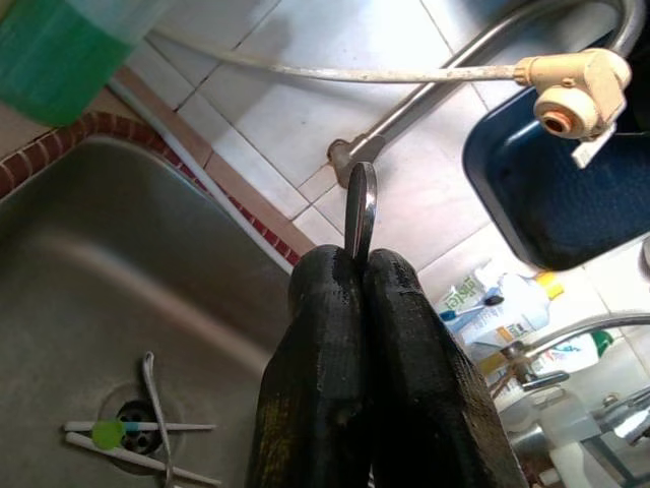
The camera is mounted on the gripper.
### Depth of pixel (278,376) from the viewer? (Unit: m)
0.063 m

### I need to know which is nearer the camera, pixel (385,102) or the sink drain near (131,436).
the sink drain near (131,436)

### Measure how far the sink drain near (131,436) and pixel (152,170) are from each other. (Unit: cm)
24.8 cm

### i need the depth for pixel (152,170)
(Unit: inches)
15.2 in

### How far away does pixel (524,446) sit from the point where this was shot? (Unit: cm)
72.8 cm

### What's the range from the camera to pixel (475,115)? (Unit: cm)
47.8 cm

